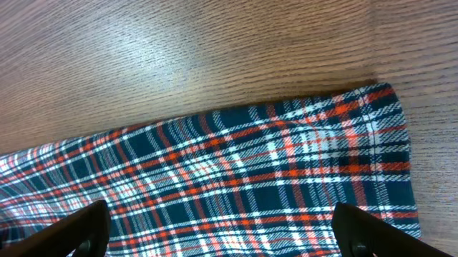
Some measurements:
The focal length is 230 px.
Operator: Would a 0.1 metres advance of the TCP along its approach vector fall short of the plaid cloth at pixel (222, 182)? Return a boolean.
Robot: false
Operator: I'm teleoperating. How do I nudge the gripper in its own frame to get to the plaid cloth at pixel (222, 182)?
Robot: left by 0.004 metres, down by 0.048 metres and forward by 0.082 metres
